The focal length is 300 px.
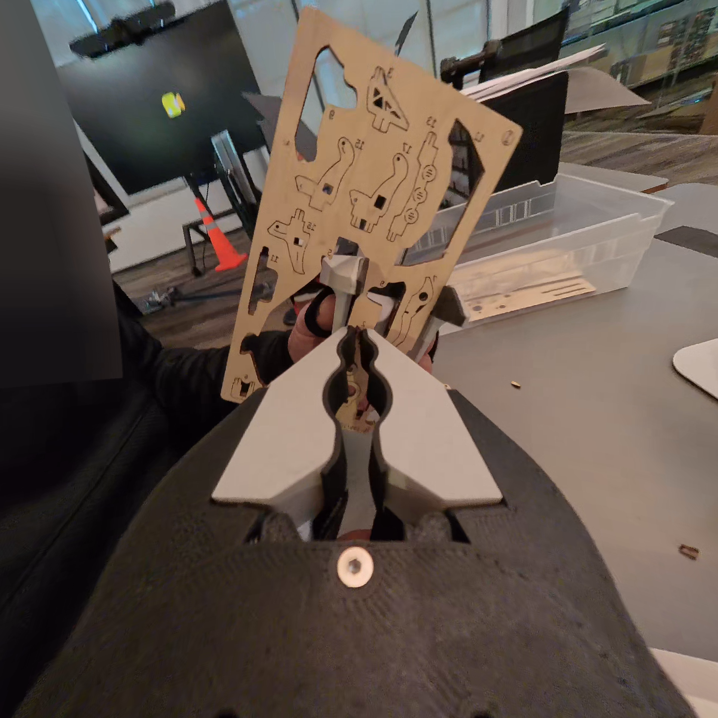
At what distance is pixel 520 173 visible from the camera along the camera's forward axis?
21.79 inches

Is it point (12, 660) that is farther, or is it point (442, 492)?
point (12, 660)

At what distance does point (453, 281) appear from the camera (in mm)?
361

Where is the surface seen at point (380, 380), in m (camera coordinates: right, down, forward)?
(0.007, 0.007, 0.100)

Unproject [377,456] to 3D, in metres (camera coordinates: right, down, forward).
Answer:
(0.004, 0.023, 0.073)

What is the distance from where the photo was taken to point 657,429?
25.0cm

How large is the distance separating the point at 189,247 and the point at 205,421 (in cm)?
390.2

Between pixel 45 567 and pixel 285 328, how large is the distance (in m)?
1.683

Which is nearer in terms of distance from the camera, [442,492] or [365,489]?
[442,492]

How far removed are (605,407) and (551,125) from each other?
1.671 ft

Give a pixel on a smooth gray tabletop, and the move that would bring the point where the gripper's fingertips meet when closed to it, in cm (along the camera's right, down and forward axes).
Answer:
[563, 388], offset (20.5, 4.5, 15.0)

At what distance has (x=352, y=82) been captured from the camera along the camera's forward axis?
11.5cm

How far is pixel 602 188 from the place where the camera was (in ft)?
1.296

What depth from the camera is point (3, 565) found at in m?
0.140

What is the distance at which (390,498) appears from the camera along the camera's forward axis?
73 millimetres

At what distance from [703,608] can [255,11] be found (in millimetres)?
5417

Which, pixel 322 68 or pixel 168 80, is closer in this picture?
pixel 168 80

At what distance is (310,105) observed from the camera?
390.7 cm

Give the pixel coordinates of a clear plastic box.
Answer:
(563,233)
